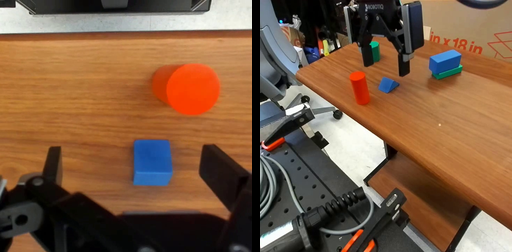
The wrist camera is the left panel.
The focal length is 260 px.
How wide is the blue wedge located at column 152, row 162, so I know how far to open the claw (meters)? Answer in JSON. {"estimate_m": 0.030}
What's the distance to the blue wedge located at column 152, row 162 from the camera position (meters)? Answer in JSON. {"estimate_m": 0.205}
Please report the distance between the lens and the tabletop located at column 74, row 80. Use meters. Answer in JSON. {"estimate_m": 0.216}
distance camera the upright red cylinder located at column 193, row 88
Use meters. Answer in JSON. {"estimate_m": 0.147}
